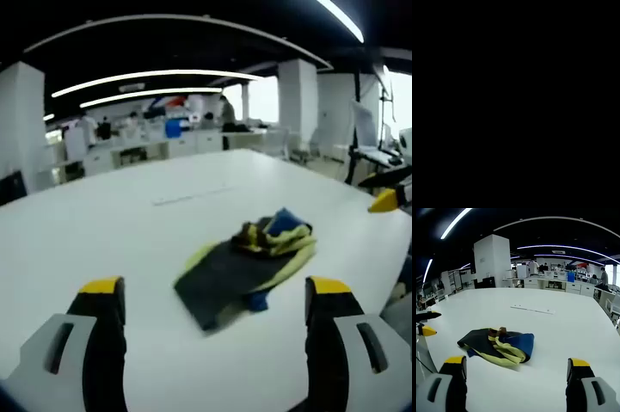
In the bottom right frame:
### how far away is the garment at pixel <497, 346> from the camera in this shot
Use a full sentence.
The camera sees the garment at pixel <497, 346> at a depth of 0.27 m.

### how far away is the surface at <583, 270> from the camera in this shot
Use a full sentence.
The camera sees the surface at <583, 270> at a depth of 3.97 m.

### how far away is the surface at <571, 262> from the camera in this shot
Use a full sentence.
The camera sees the surface at <571, 262> at a depth of 4.80 m.

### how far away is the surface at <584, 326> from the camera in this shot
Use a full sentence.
The camera sees the surface at <584, 326> at a depth of 0.36 m.

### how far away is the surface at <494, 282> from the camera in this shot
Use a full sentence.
The camera sees the surface at <494, 282> at a depth of 2.75 m.

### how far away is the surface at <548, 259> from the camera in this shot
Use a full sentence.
The camera sees the surface at <548, 259> at a depth of 5.54 m.

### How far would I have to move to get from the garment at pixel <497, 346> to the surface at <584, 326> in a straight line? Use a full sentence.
From the garment at pixel <497, 346> to the surface at <584, 326> it is 0.42 m.

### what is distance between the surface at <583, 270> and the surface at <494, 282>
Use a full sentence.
distance from the surface at <583, 270> to the surface at <494, 282> is roughly 5.13 m

